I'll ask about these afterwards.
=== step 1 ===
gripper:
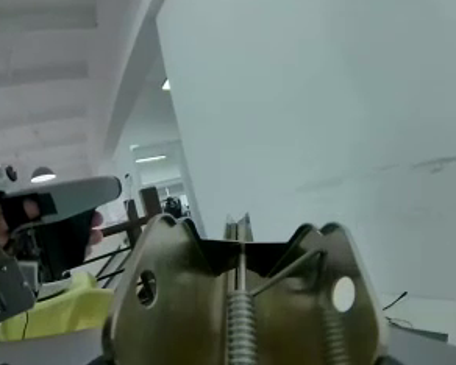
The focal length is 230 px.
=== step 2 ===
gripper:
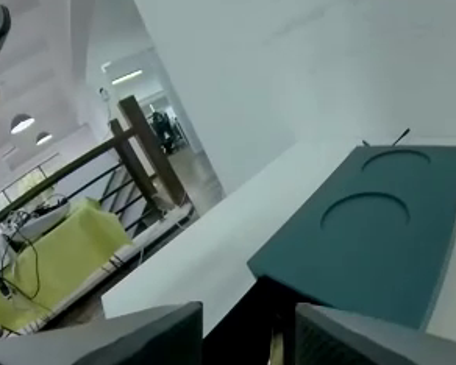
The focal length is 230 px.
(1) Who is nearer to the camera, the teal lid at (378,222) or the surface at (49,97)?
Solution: The teal lid at (378,222), it seems.
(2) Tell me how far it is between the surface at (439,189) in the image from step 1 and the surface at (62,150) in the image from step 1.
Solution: About 25.6 feet.
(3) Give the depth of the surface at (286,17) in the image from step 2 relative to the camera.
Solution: It's roughly 1.5 feet from the lens.
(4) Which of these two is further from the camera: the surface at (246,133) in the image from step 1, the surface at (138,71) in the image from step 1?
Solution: Looks like the surface at (138,71) in the image from step 1.
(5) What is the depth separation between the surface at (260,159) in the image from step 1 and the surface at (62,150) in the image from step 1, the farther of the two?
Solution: Around 17.7 feet deeper.
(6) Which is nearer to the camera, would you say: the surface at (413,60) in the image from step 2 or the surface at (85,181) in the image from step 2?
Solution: Going with the surface at (413,60) in the image from step 2.
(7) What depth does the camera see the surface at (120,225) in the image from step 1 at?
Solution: Somewhere near 6.7 feet.
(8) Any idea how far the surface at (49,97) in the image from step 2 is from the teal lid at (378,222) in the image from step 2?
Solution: That's roughly 23.8 feet.
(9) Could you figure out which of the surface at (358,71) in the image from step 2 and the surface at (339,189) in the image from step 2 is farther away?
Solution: I think the surface at (358,71) in the image from step 2.
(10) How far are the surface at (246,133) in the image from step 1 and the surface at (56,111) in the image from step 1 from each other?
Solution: approx 19.1 feet
